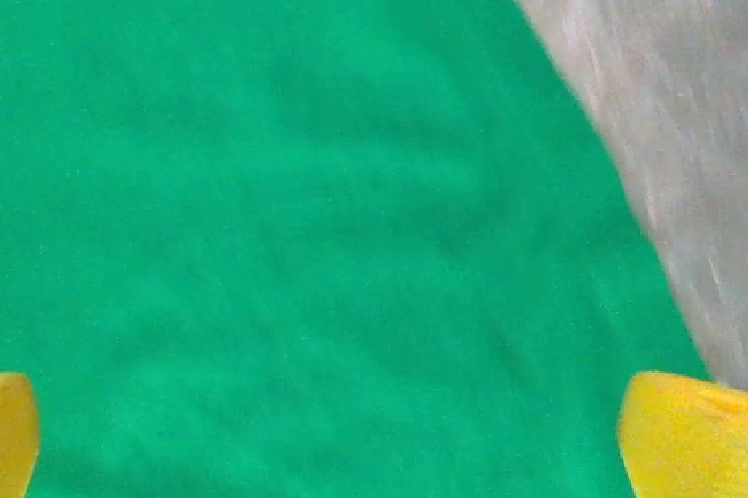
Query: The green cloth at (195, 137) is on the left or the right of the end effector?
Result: left
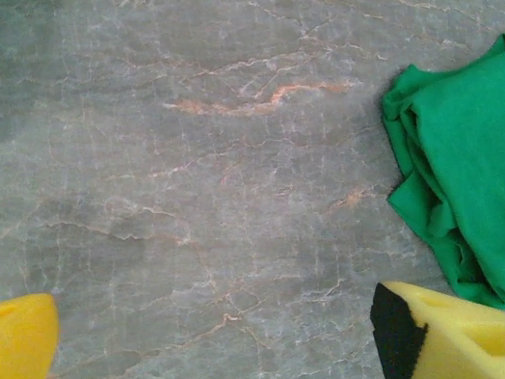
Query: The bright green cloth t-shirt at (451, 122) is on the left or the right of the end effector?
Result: right
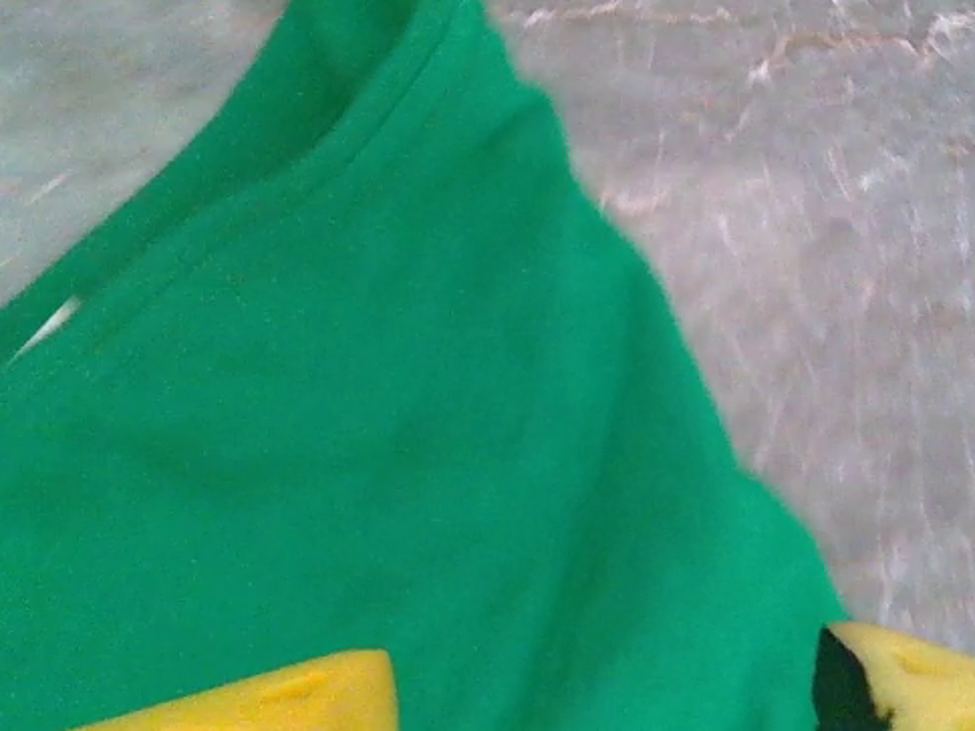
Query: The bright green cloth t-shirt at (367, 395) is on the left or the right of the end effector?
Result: left
